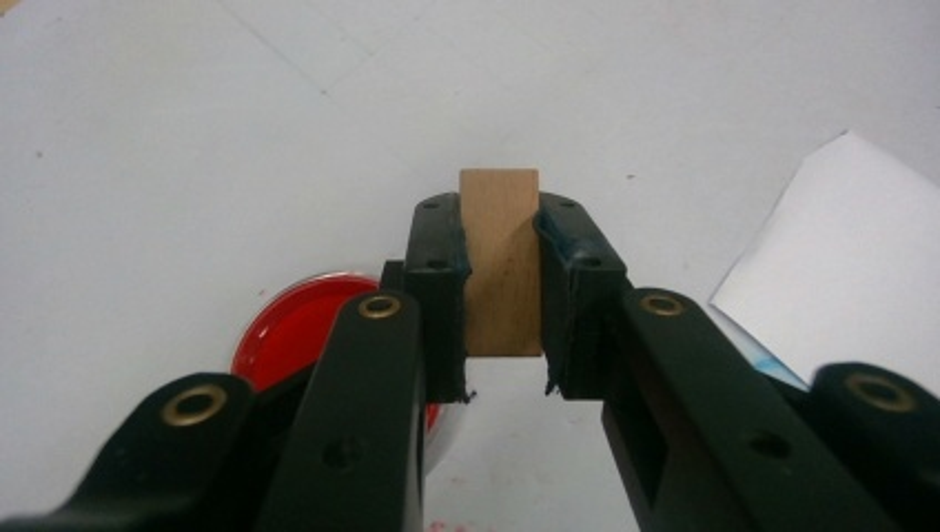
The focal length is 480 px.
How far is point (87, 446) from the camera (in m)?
0.177
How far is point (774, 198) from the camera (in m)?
0.205
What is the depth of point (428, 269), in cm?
8.1
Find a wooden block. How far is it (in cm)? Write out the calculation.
Location: (497, 191)
Edges: (498, 171), (502, 355)
Size in pixels = sqrt((502 - 498)**2 + (355 - 171)**2) = 184 px
Actual size ~ 3.9 cm
Depth = focal length * actual size / size in pixels = 480 * 3.9 / 184 = 10.2 cm
